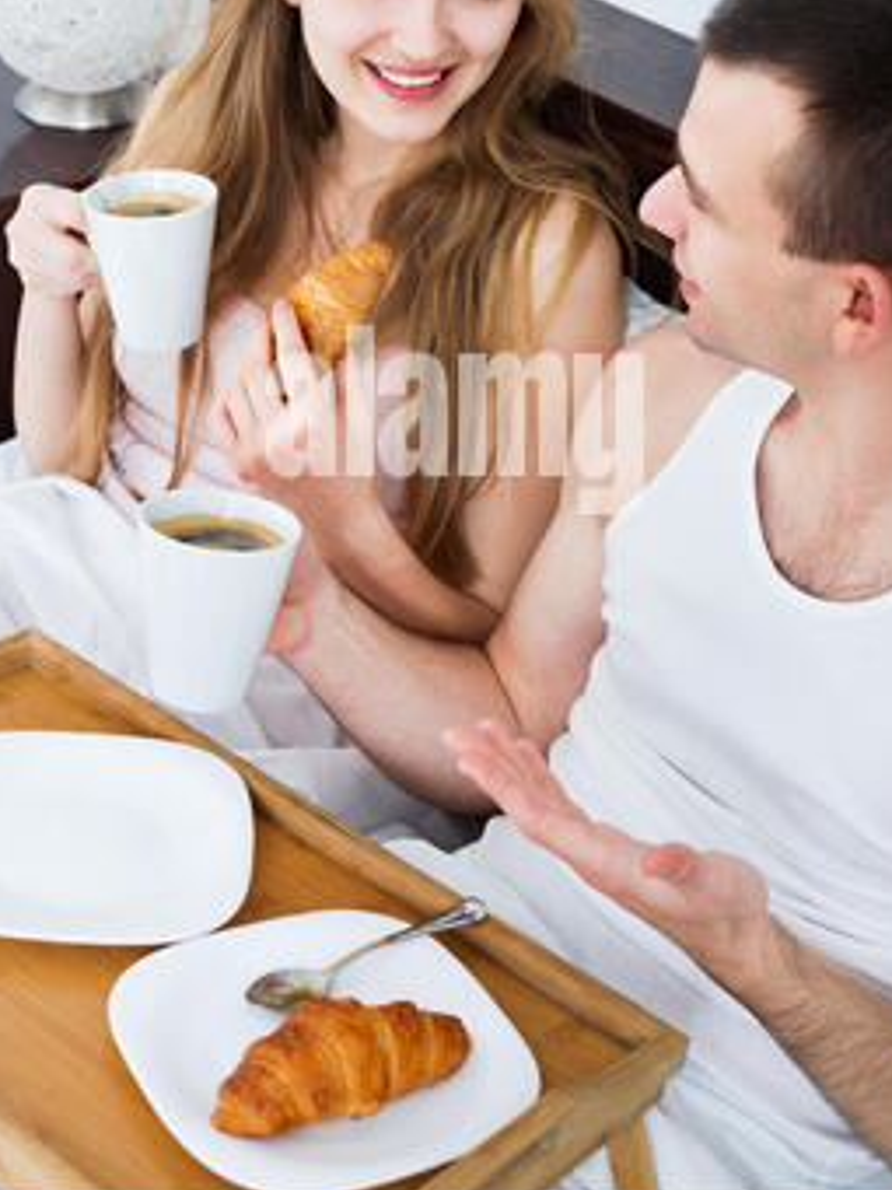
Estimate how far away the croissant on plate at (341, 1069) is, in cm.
98.6
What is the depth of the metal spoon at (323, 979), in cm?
106.9
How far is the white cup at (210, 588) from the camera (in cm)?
121.2
